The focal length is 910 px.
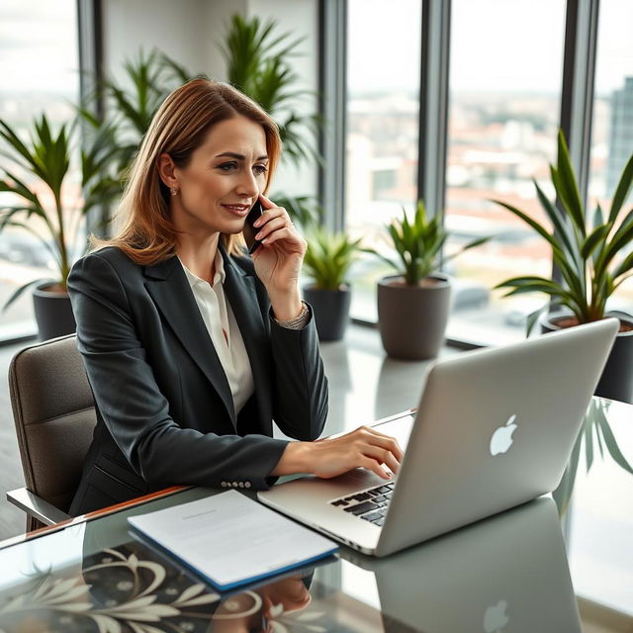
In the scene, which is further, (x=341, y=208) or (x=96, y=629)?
(x=341, y=208)

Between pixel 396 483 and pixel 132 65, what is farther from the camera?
pixel 132 65

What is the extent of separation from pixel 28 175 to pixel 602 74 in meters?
3.35

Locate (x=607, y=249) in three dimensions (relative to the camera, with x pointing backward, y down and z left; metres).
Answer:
(-3.75, -0.27, -1.20)

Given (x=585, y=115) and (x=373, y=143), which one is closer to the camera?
(x=585, y=115)

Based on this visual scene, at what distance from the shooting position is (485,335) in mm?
5465

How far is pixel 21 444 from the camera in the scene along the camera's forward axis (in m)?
1.82

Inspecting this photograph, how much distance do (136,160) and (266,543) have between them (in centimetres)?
102

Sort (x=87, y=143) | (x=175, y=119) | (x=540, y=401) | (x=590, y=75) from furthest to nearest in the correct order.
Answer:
(x=87, y=143) > (x=590, y=75) > (x=175, y=119) > (x=540, y=401)

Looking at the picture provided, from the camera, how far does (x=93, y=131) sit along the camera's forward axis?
18.0 feet

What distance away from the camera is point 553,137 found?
16.3ft

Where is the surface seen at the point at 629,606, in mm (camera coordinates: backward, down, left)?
(-1192, 380, -410)

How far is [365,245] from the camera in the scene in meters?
6.11

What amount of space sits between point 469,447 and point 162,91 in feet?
14.5

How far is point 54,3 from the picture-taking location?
17.8 ft

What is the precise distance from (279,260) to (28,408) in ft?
2.03

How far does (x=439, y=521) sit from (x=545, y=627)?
9.3 inches

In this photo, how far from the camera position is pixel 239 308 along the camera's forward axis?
2006mm

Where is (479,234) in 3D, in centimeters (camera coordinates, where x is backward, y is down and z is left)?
(-539, -48, -96)

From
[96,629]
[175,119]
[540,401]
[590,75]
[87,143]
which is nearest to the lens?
[96,629]

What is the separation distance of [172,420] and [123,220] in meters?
0.57

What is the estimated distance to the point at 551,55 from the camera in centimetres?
484

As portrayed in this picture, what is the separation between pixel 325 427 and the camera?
402cm
